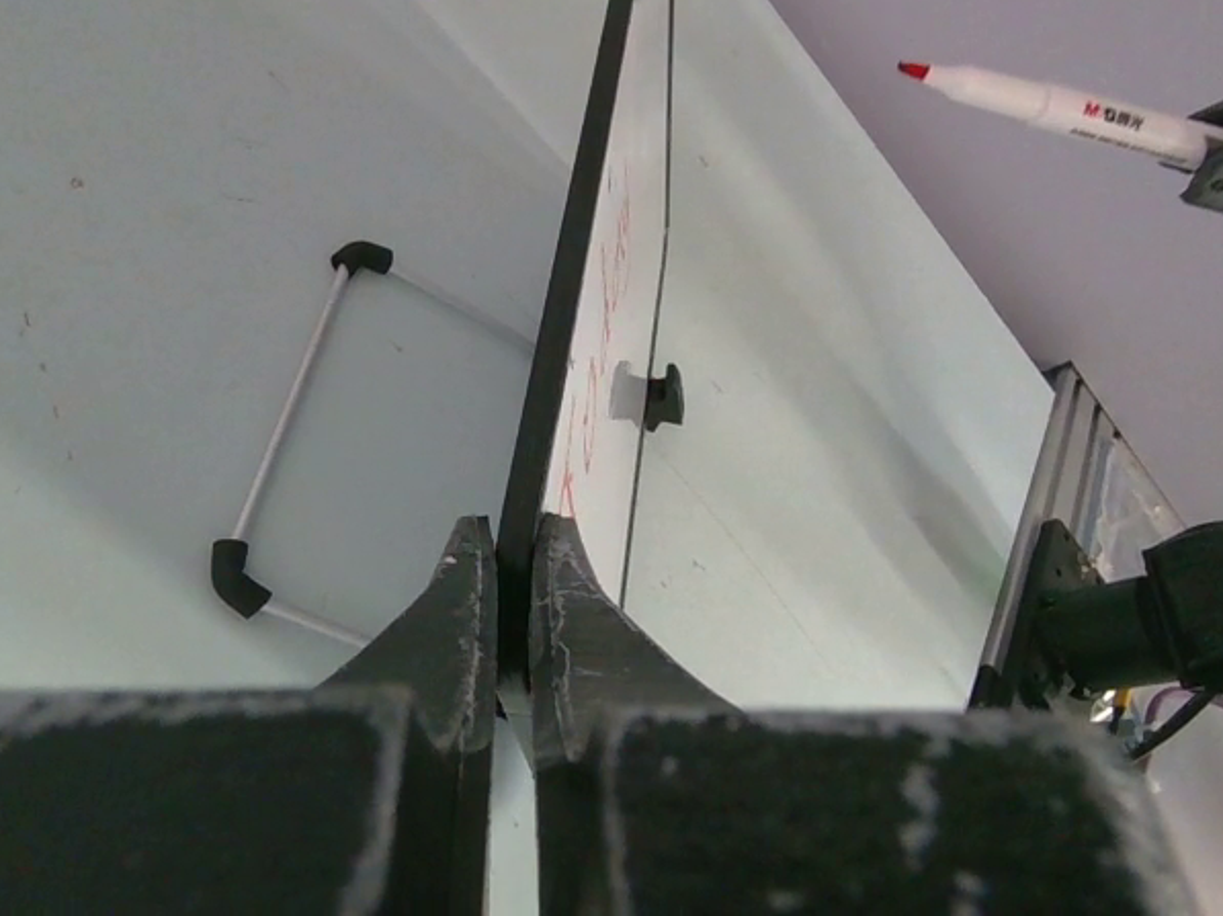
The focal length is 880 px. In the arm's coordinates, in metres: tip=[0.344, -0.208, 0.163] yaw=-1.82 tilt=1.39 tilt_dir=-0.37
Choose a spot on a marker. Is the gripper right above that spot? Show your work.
Marker: pixel (1064, 111)
Going straight down, the gripper lands at: (236, 694)
Gap right in the image ≈ 0.110 m
Gap up in the image ≈ 0.108 m
Image right, in the arm's axes = (cos(yaw), sin(yaw)) = (cos(-1.82), sin(-1.82)) = (-0.247, -0.969)
Image up, in the arm's axes = (-sin(yaw), cos(yaw)) = (0.969, -0.247)
Move = gap right · image right + gap up · image up = 0.110 · (-0.247, -0.969) + 0.108 · (0.969, -0.247) = (0.077, -0.133) m
Goal = tip + move = (0.344, -0.208) + (0.077, -0.133) = (0.421, -0.341) m
Length of the move = √(0.077² + (-0.133)²) = 0.154 m
Lined up (within 0.02 m)? 0.154 ≥ 0.02, so no
